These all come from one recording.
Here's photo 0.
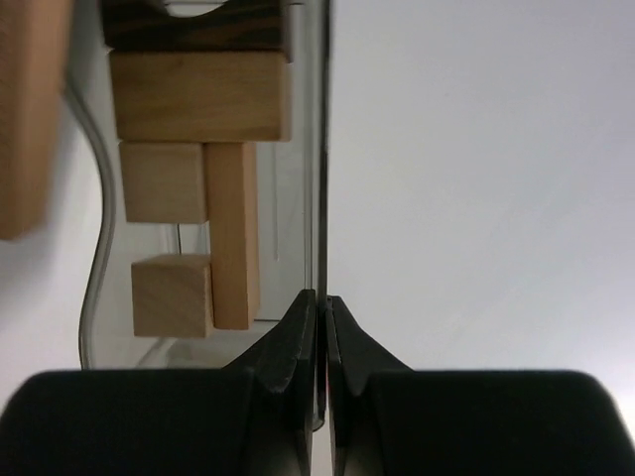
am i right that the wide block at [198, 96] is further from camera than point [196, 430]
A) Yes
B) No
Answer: A)
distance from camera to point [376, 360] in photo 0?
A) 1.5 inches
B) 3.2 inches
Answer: B)
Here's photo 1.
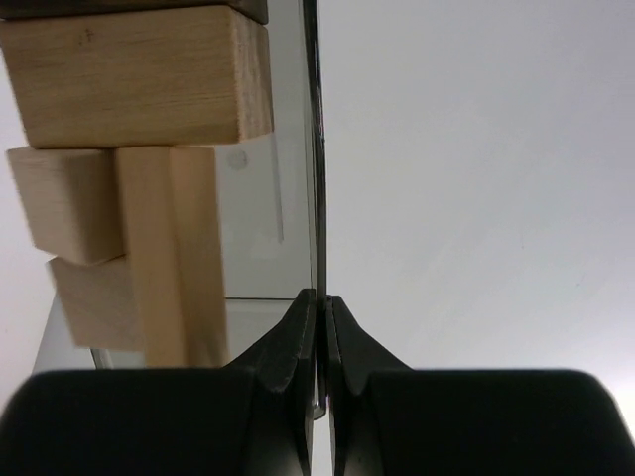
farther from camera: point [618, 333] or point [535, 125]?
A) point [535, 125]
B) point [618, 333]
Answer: B)
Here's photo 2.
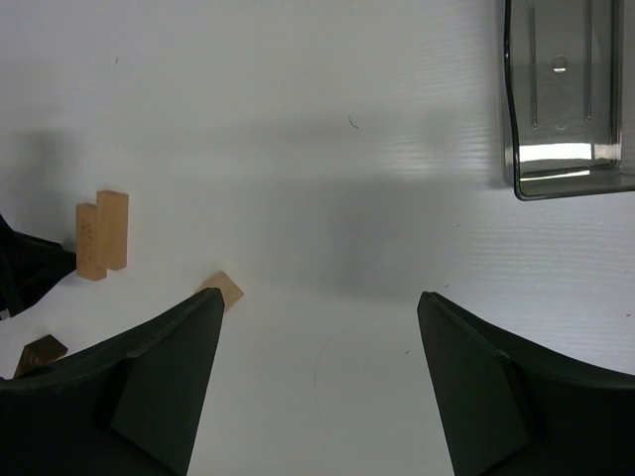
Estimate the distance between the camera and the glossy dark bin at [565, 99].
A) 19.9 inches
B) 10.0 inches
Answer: B)
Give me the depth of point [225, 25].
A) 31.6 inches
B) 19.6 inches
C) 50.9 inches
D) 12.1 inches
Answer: D)
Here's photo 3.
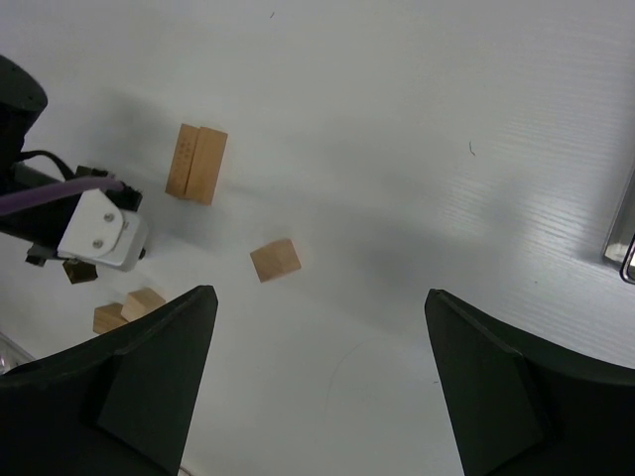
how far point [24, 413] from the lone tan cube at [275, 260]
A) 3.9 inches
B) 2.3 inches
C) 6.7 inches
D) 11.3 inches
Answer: D)
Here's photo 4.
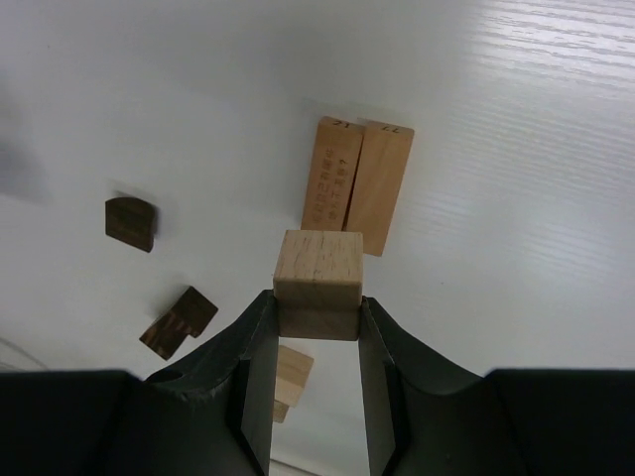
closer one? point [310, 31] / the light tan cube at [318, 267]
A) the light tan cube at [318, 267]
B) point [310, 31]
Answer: A)
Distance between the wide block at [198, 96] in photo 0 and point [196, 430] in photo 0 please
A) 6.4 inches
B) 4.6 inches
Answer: B)
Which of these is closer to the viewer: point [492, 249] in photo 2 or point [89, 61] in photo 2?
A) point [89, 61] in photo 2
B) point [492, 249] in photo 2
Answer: B)
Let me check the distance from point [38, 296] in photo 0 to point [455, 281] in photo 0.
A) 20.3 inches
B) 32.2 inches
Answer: A)
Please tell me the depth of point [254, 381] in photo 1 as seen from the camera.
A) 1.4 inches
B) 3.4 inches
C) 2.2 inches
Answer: A)
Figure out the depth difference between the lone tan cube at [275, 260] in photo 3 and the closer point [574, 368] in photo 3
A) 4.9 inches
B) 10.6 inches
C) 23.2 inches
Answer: B)
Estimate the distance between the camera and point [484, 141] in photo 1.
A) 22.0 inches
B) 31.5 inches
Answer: A)
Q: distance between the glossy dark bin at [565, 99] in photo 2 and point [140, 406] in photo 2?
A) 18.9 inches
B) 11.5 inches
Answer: B)
